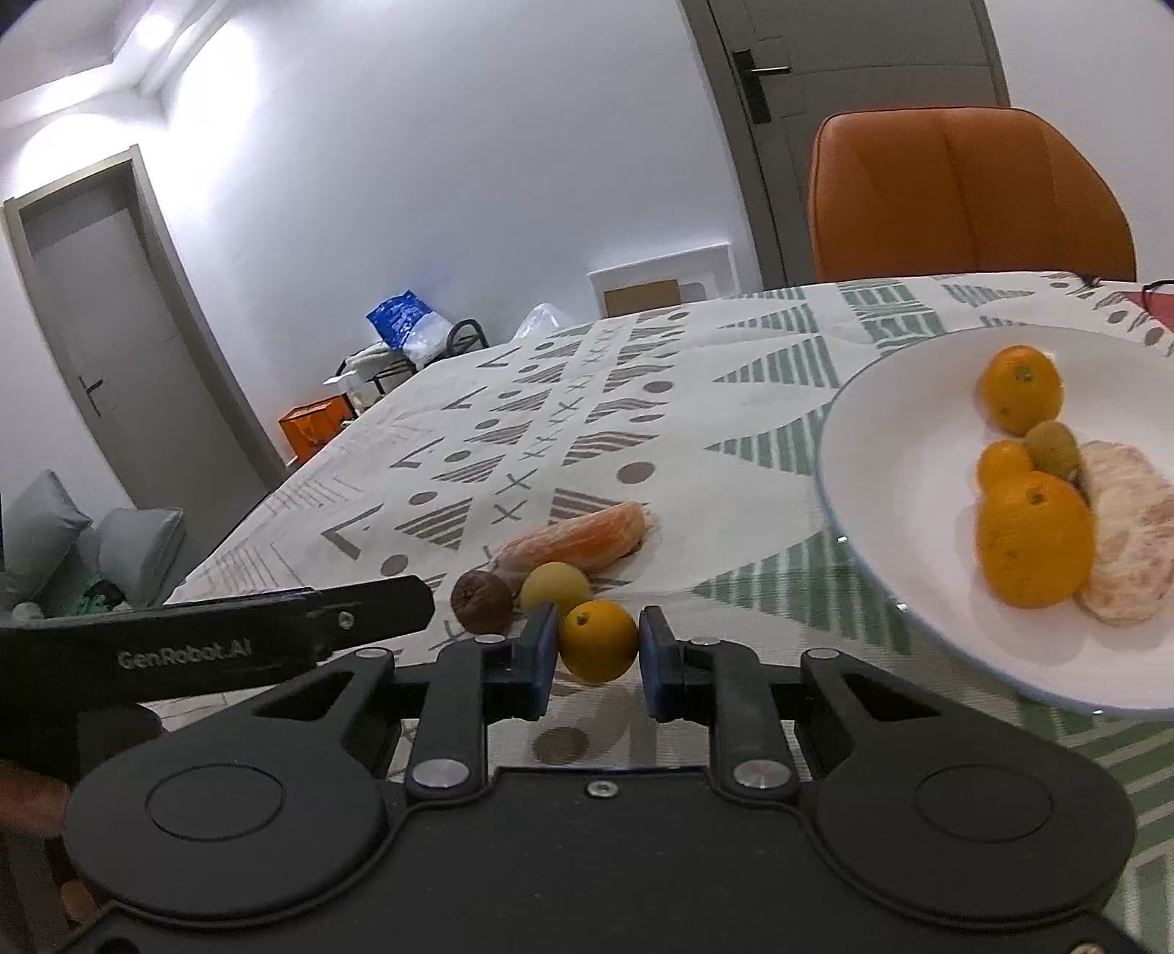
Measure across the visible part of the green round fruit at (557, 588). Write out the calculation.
True size ≈ 2.5 cm
Edges: (522, 585), (591, 592)
Size in the image = √((591 - 522)² + (592 - 585)²) = 69 px
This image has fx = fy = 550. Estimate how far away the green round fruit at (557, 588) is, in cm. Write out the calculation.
Depth = focal length · true size / size in the image = 550 · 2.5 / 69 = 19.9 cm
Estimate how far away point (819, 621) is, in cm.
16.0
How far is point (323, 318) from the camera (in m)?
2.043
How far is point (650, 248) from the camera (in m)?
1.562
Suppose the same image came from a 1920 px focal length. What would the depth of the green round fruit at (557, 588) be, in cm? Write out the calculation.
Depth = focal length · true size / size in the image = 1920 · 2.5 / 69 = 69.6 cm
